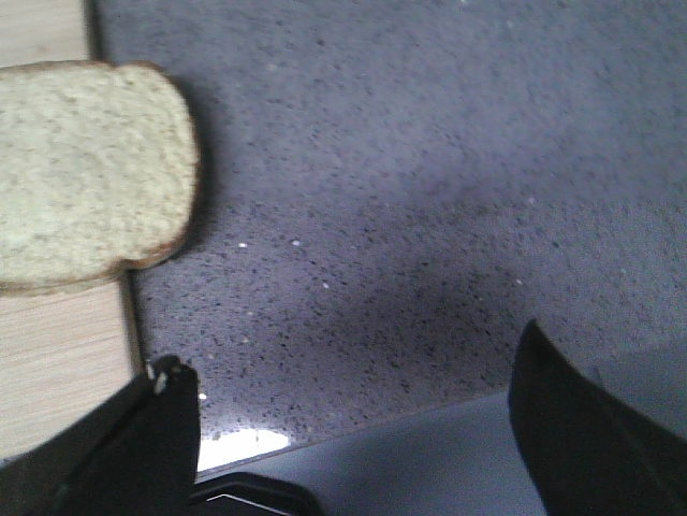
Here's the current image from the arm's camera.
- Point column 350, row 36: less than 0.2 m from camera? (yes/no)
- No
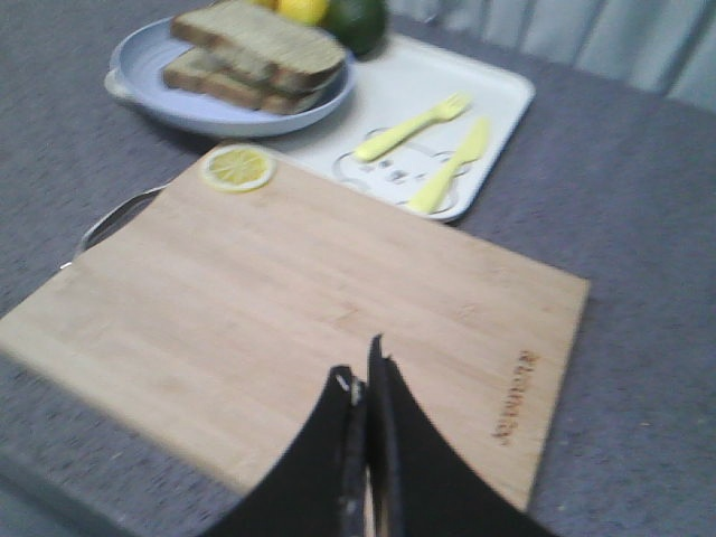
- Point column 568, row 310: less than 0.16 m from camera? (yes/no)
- No
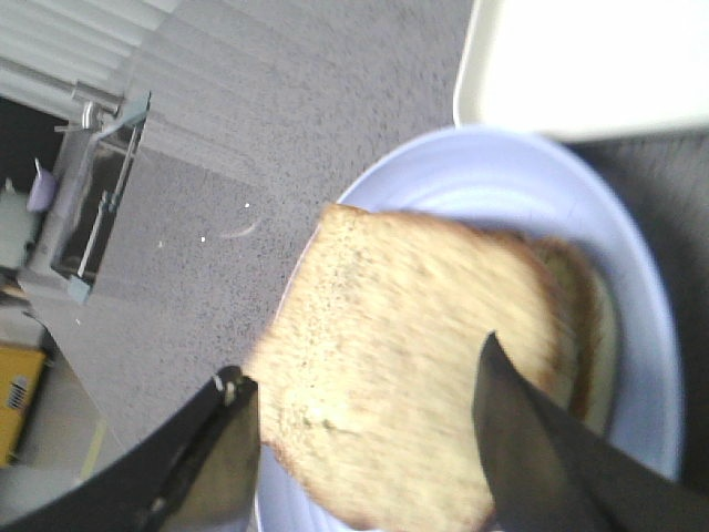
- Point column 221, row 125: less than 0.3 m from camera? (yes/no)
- No
